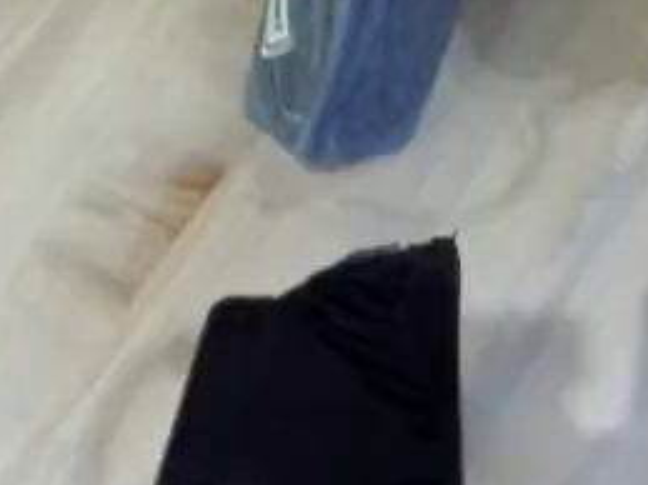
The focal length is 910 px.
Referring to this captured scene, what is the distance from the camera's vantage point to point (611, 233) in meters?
0.40

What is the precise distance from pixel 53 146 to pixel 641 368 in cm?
27.3

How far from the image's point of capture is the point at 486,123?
0.41 metres

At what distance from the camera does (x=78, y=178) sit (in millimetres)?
410

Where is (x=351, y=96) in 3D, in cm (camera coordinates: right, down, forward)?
(1.1, -5.6, 34.7)

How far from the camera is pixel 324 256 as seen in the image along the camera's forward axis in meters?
0.40

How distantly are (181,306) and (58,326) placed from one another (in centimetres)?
5.0

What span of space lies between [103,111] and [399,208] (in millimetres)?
135

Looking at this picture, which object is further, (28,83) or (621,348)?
(28,83)

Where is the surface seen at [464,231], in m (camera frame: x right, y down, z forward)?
(0.062, -0.005, 0.400)

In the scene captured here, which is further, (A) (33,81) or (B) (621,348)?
(A) (33,81)

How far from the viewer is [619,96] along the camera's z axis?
15.98 inches

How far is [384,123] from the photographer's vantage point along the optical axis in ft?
1.21

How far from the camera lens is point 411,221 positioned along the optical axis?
0.40m

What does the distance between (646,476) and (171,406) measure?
0.20m

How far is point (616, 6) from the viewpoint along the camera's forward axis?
412 millimetres

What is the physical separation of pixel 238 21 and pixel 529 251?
0.17 m

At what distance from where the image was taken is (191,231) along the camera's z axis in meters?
0.40

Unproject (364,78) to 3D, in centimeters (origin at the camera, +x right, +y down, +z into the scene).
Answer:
(1.6, -6.3, 34.8)

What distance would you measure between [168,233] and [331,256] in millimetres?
70
